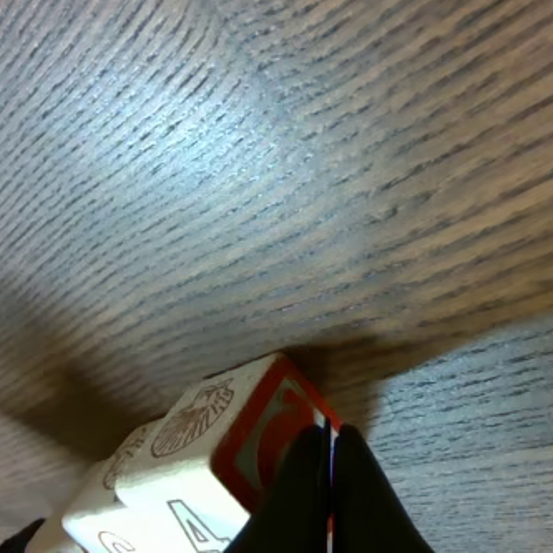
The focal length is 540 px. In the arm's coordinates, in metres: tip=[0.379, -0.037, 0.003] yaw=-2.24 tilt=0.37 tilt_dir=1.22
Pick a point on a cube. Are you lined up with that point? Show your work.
Cube: at (200, 472)
Where the gripper would land: (355, 393)
Gap right in the picture ≈ -0.017 m
Gap up in the picture ≈ 0.003 m
Picture right, in the arm's axes = (cos(yaw), sin(yaw)) = (cos(-2.24), sin(-2.24)) = (-0.620, -0.784)
Picture up, in the arm's axes = (-sin(yaw), cos(yaw)) = (0.784, -0.620)
Move = gap right × picture right + gap up × picture up = -0.017 × (-0.620, -0.784) + 0.003 × (0.784, -0.620) = (0.013, 0.011) m
Goal = tip + move = (0.379, -0.037) + (0.013, 0.011) = (0.392, -0.026) m
Distance to move = √(0.013² + 0.011²) = 0.017 m
Lined up (within 0.02 m)? 0.017 < 0.02, so yes
